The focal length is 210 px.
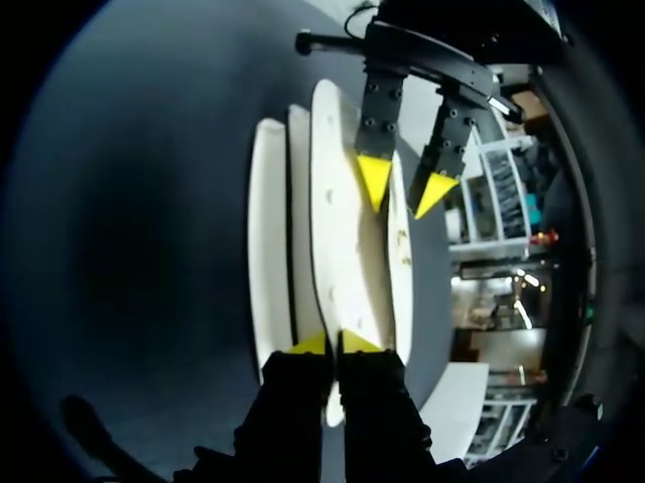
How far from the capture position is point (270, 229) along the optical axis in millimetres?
137

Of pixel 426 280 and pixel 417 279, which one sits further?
pixel 426 280

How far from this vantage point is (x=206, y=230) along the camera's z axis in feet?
0.353

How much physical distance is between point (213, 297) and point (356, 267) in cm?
8.5

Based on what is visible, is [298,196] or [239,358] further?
[298,196]

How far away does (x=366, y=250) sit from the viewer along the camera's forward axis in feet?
0.428

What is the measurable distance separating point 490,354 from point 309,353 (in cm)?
449.0

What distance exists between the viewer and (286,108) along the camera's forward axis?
15.9 cm

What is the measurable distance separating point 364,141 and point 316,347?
0.116 m

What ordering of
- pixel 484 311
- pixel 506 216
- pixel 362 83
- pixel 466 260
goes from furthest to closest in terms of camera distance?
pixel 484 311, pixel 466 260, pixel 506 216, pixel 362 83

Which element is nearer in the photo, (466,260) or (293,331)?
(293,331)

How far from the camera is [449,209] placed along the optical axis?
2354mm

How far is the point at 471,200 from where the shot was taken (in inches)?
87.59

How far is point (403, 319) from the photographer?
0.508ft

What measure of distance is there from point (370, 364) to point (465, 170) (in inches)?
23.67

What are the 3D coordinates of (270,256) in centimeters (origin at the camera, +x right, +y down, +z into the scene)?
(-4.0, 0.4, 13.5)

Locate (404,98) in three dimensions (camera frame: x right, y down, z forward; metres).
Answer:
(0.153, -0.325, 0.353)

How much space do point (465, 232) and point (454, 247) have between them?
0.268 m

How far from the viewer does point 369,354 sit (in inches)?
3.25

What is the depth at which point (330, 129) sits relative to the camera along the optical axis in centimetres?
11.4

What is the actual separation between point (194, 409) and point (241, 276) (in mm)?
94

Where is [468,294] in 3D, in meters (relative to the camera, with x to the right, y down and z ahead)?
(2.591, 0.839, 3.468)

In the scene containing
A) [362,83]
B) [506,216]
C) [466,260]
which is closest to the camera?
[362,83]
